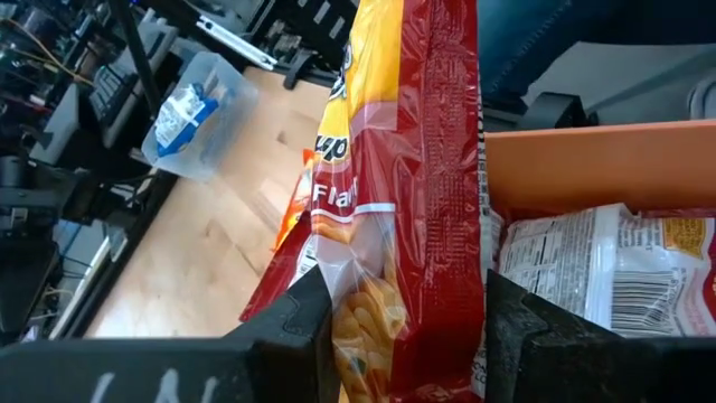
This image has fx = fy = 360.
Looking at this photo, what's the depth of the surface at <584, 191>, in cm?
19.2
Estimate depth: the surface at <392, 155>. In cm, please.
7.4
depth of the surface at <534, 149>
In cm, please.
18.3
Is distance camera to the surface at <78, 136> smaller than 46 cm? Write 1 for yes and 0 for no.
0
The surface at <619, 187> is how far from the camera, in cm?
17.8
